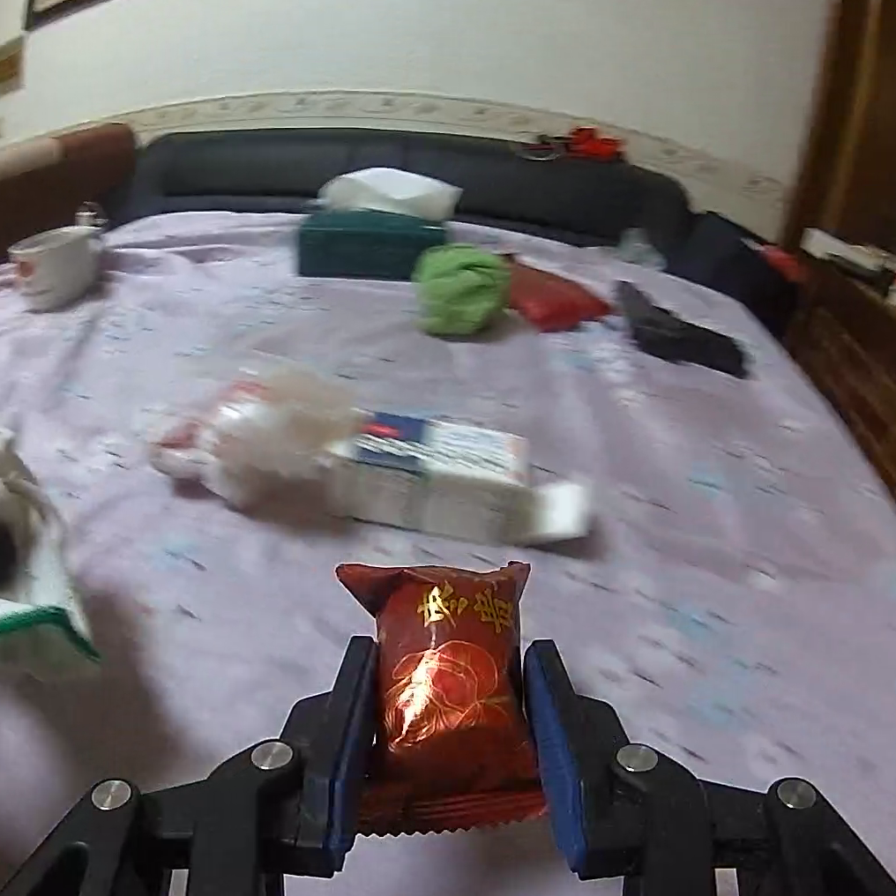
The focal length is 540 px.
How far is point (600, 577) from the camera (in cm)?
22.1
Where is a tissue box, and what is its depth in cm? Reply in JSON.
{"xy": [450, 479], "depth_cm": 20.9}
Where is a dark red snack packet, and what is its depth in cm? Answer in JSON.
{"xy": [455, 761], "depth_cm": 9.1}
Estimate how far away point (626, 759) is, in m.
0.073
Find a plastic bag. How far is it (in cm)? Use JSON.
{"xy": [273, 419], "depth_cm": 19.1}
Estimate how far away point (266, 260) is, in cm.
48.1
